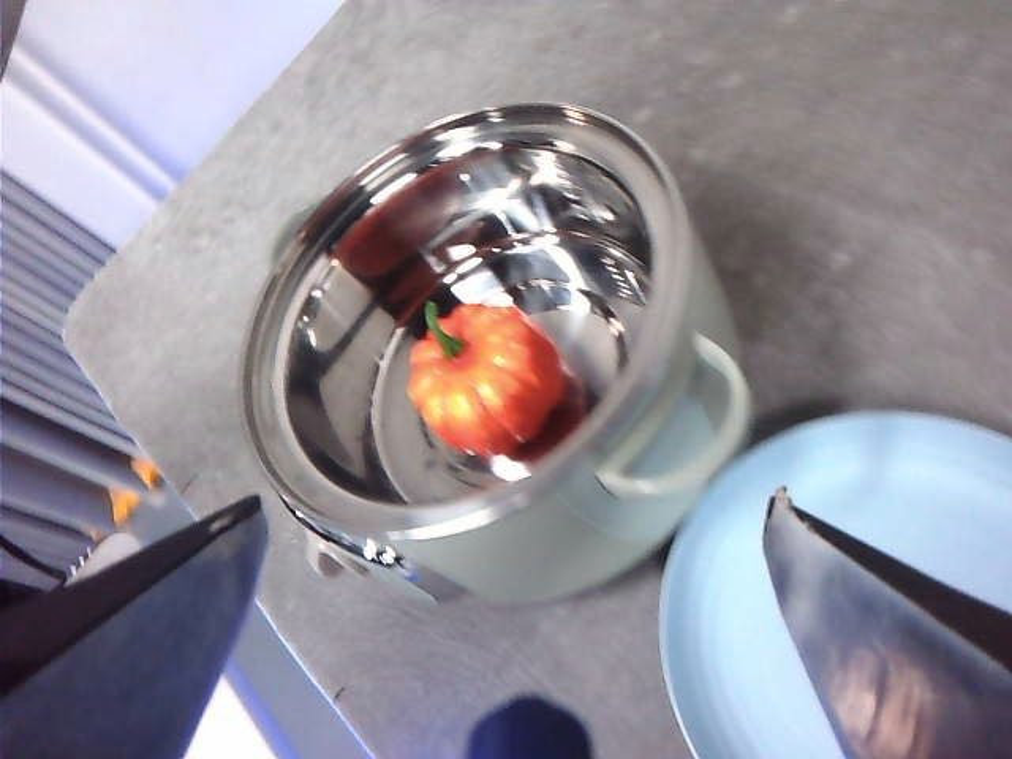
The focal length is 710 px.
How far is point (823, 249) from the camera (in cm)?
42.1
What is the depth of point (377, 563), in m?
0.320
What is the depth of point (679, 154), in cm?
49.9
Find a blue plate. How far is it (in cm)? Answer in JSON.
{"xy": [917, 497], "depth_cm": 33.9}
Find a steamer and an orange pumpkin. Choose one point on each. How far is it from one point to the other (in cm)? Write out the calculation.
Steamer: at (633, 490), depth ≈ 27.8 cm
Orange pumpkin: at (486, 380), depth ≈ 35.0 cm
Gap in the image plane ≈ 7.4 cm
Depth gap = 35.0 - 27.8 = 7.2 cm
Distance = sqrt(gap in the image plane^2 + depth gap^2) = sqrt(7.4^2 + 7.2^2) = 10.3 cm
